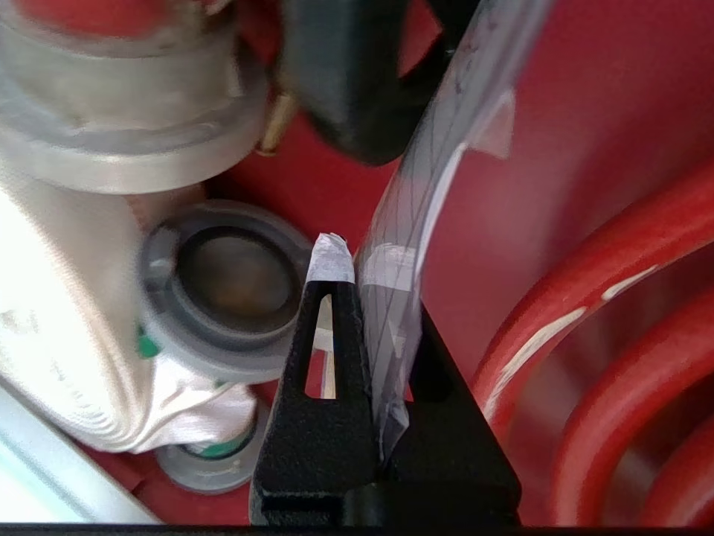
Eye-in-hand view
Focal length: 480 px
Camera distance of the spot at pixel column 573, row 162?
189 mm
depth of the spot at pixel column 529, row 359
192 mm
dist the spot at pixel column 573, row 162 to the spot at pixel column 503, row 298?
76 mm
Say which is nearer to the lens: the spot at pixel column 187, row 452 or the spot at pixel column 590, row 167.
the spot at pixel column 590, row 167
